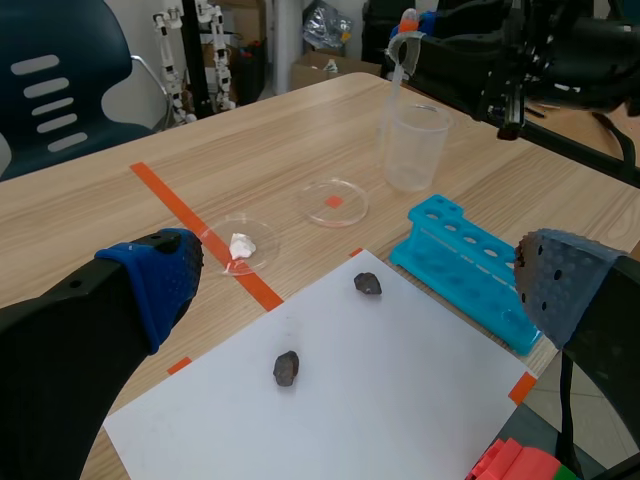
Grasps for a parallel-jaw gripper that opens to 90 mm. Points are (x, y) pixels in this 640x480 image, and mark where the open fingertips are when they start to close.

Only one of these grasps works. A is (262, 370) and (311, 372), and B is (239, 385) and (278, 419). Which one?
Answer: A

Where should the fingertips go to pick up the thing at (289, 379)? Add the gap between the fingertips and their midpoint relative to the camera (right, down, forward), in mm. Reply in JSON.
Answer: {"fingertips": [[263, 369], [311, 374]], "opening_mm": 40, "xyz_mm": [-30, 105, 330]}

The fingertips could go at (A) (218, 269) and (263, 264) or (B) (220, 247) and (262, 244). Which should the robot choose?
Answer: B

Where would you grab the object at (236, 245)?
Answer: [[221, 246], [263, 249]]

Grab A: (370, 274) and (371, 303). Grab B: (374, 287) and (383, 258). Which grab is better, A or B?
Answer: A

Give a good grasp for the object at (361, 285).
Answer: [[367, 270], [367, 307]]

